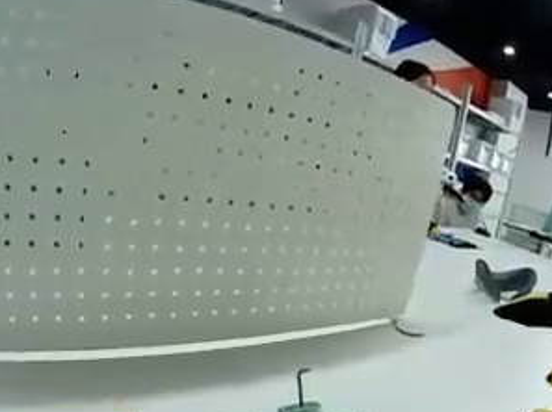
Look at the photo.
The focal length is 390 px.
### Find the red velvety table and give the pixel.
not visible

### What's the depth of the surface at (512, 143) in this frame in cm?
429.9

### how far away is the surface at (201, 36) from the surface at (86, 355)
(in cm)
34.5

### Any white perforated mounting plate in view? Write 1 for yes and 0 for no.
1

